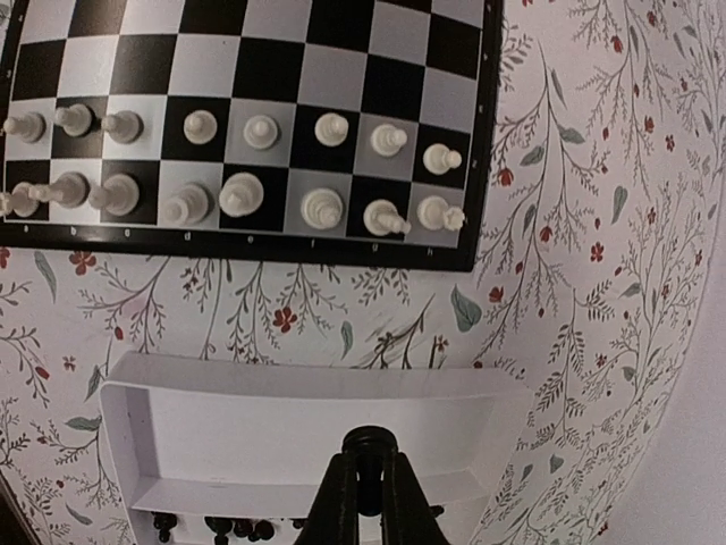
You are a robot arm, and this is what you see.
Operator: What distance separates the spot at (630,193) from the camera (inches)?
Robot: 10
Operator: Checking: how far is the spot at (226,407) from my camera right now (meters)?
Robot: 0.22
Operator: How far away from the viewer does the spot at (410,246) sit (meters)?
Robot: 0.21
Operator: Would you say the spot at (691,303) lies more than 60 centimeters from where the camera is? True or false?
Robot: false
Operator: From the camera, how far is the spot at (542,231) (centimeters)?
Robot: 25
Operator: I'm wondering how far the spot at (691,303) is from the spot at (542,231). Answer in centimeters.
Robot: 27
